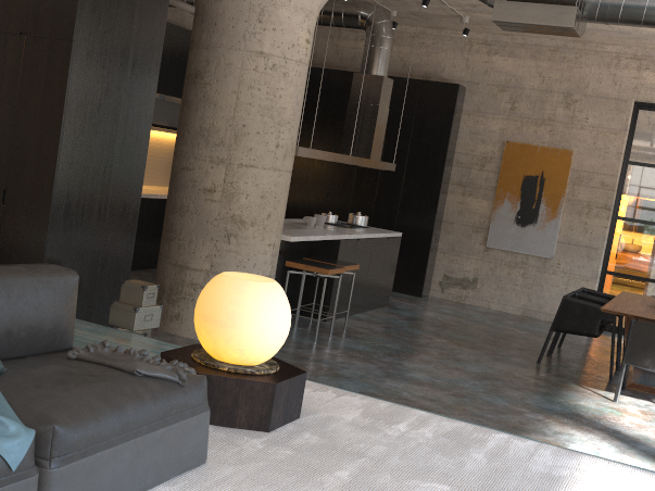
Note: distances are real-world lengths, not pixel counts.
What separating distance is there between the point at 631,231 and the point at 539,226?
1206 mm

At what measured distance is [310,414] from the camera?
4.75m

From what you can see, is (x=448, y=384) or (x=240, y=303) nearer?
(x=240, y=303)

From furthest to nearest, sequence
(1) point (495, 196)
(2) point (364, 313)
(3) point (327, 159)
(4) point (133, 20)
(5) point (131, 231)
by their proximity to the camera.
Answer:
1. (1) point (495, 196)
2. (2) point (364, 313)
3. (3) point (327, 159)
4. (5) point (131, 231)
5. (4) point (133, 20)

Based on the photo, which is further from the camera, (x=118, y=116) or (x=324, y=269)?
(x=324, y=269)

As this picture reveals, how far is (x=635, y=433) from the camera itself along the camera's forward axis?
7.61 m

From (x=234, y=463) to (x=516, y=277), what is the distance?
10.3 metres

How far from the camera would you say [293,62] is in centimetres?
829

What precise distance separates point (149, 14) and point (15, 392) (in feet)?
13.1

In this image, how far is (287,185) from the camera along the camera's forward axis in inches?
338

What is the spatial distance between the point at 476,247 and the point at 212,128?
653cm

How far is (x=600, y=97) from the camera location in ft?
43.3

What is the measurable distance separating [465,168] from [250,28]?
6.40 meters

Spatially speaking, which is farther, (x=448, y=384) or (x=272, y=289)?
(x=448, y=384)

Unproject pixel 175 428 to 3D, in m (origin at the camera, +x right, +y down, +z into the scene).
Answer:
(-0.56, 0.67, 3.48)

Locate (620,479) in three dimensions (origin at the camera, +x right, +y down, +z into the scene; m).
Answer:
(1.37, 1.09, 4.58)

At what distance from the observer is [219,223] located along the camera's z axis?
323 inches

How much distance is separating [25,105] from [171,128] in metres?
7.26

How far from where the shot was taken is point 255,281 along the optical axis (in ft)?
14.5

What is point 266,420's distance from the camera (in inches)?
170

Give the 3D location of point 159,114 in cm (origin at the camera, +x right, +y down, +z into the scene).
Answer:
(-237, -184, 1345)

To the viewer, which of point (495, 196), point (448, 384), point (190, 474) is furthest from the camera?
point (495, 196)

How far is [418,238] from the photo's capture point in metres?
13.7
